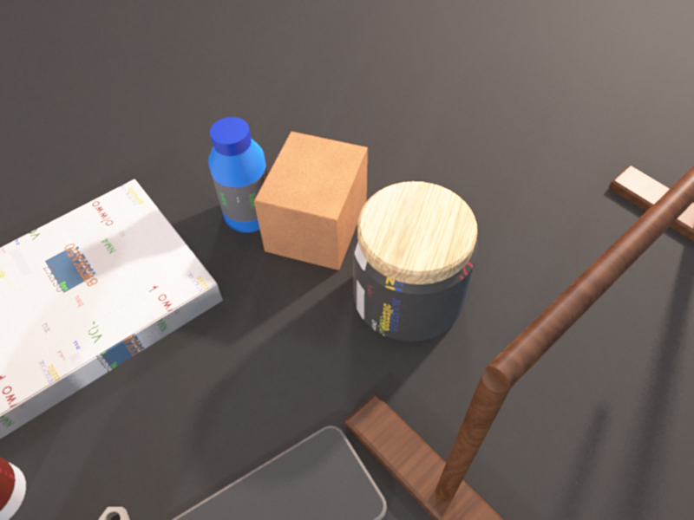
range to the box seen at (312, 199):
0.460 meters
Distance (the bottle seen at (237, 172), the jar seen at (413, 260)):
0.167 meters
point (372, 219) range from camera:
0.413 meters
